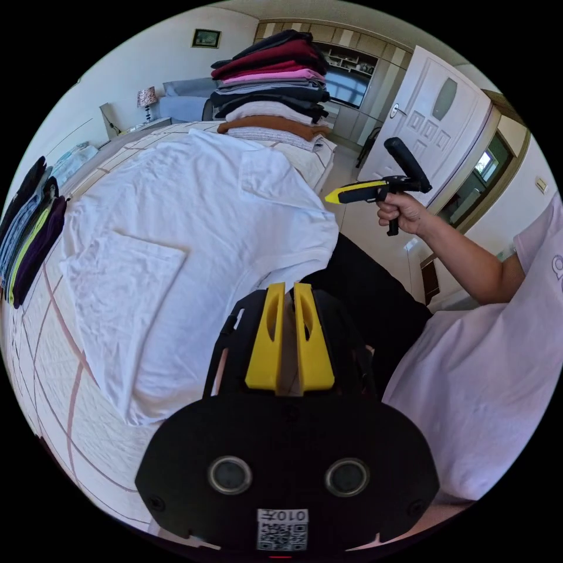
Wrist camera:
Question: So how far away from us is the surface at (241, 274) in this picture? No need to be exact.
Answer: That's 9 inches.

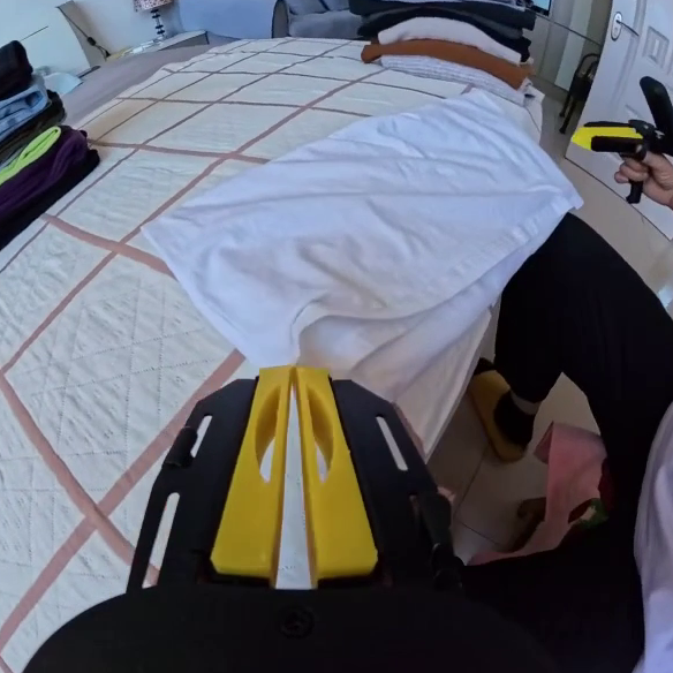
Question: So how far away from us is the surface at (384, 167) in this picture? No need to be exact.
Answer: That's 13 inches.

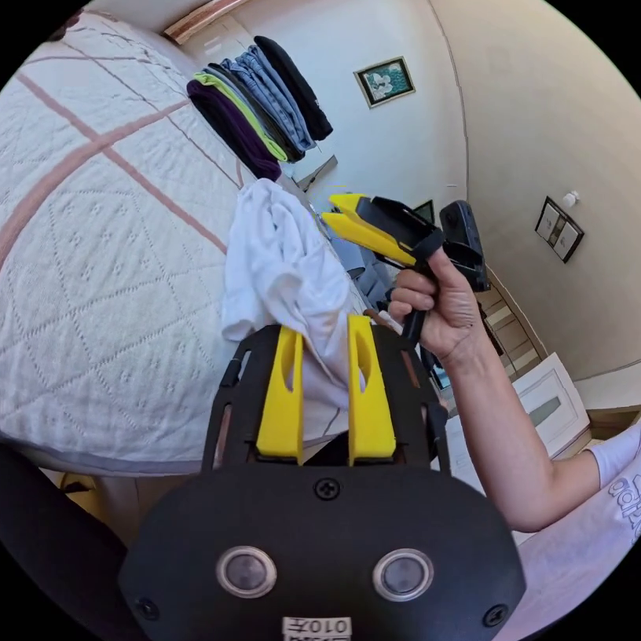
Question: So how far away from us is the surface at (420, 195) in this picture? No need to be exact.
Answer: That's 106 inches.

